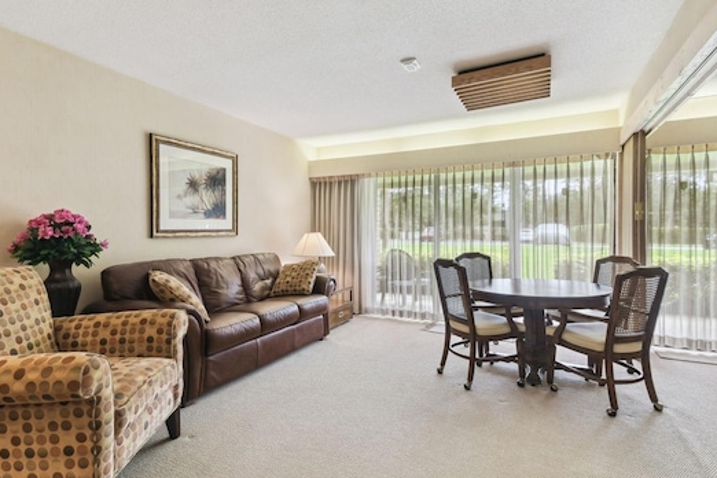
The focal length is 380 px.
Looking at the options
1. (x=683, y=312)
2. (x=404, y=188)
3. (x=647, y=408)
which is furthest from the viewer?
(x=404, y=188)

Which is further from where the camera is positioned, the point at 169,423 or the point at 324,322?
the point at 324,322

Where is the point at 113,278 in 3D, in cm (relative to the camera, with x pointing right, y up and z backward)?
(-186, -30, -281)

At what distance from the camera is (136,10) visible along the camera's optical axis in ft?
7.21

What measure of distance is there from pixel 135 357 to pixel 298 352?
6.23 feet

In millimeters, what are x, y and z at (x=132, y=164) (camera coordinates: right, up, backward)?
(-1957, 645, -3211)

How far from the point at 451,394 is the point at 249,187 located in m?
3.17

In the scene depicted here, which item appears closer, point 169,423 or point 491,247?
point 169,423

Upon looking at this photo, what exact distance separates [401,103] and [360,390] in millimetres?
2778

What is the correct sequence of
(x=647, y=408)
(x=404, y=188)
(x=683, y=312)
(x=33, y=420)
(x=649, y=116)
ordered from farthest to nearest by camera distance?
1. (x=404, y=188)
2. (x=683, y=312)
3. (x=649, y=116)
4. (x=647, y=408)
5. (x=33, y=420)

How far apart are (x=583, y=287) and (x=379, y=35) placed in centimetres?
247

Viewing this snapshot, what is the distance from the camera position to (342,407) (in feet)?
8.46

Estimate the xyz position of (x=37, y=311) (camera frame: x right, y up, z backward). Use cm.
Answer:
(-170, -38, -195)

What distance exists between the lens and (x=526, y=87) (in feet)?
10.8

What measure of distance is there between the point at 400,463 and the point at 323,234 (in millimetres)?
3983

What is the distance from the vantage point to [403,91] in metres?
3.61

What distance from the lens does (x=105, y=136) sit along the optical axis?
9.80ft

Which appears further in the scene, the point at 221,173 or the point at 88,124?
the point at 221,173

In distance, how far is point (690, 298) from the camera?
12.8ft

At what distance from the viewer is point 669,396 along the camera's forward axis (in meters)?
2.82

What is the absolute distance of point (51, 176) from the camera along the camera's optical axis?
263cm

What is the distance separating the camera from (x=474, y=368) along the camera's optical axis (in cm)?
310

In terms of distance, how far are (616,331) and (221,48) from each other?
330 centimetres
